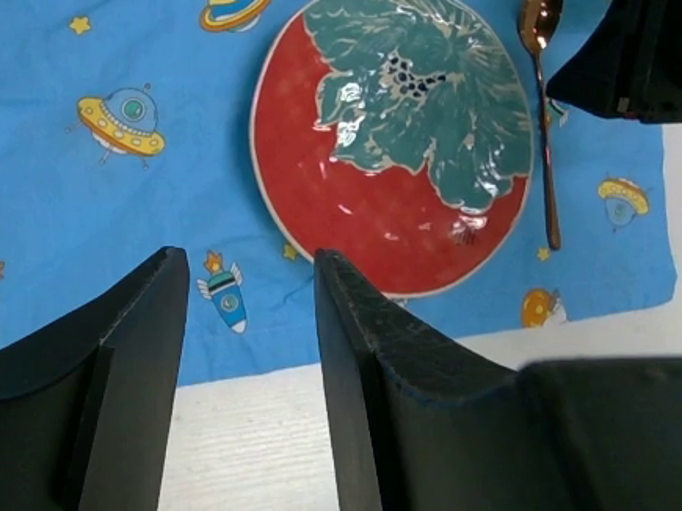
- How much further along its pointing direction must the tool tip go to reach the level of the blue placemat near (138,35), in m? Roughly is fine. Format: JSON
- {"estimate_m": 0.23}
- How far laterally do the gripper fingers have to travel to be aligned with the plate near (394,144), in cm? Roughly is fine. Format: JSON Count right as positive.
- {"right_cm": 9}
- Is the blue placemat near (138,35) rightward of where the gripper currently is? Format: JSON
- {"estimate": false}
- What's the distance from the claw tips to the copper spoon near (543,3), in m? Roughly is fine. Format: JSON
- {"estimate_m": 0.42}
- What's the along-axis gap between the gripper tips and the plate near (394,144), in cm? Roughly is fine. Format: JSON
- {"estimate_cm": 21}
